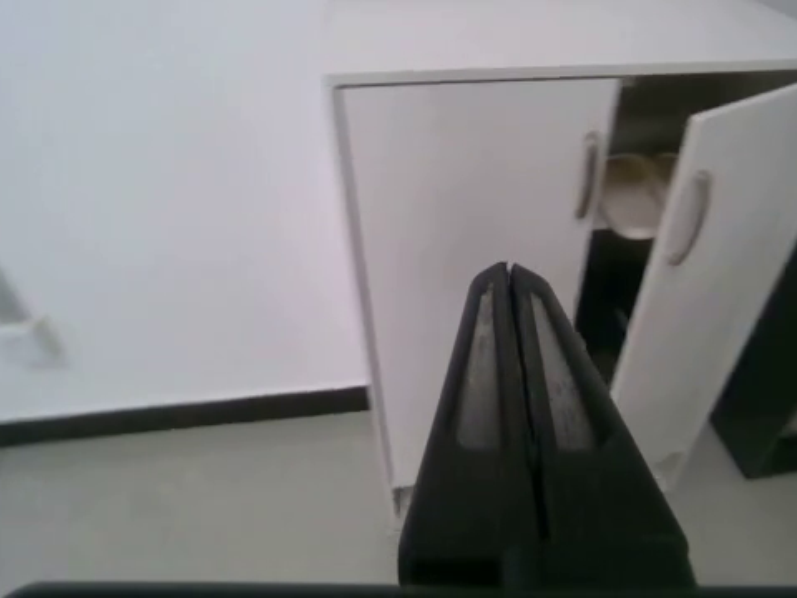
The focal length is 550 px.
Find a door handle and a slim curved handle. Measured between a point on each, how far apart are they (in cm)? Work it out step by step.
Door handle: pixel (689, 221), depth ≈ 49.3 cm
Slim curved handle: pixel (593, 135), depth ≈ 49.4 cm
Difference in the image plane ≈ 11.7 cm
Depth difference = 49.4 - 49.3 = 0.1 cm
Total distance = √(difference in the image plane² + depth difference²) = √(11.7² + 0.1²) = 11.7 cm
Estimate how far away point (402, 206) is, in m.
0.507
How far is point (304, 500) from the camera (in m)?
0.966
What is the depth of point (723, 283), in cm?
60.5
